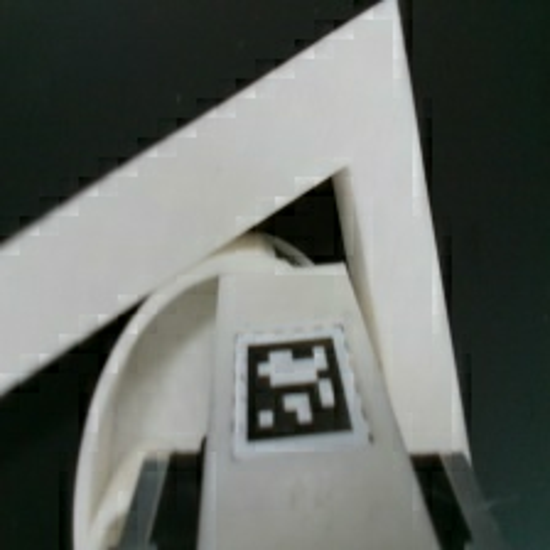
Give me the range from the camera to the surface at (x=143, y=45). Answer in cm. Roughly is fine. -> About 13 cm.
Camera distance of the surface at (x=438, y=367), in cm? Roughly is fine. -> Its depth is about 12 cm.
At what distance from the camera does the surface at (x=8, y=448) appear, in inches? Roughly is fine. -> About 6 in.
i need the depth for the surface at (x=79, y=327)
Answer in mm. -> I'd estimate 110 mm.
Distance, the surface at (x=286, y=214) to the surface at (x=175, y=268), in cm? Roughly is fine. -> Around 4 cm.
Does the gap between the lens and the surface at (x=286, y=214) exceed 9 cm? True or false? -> True.
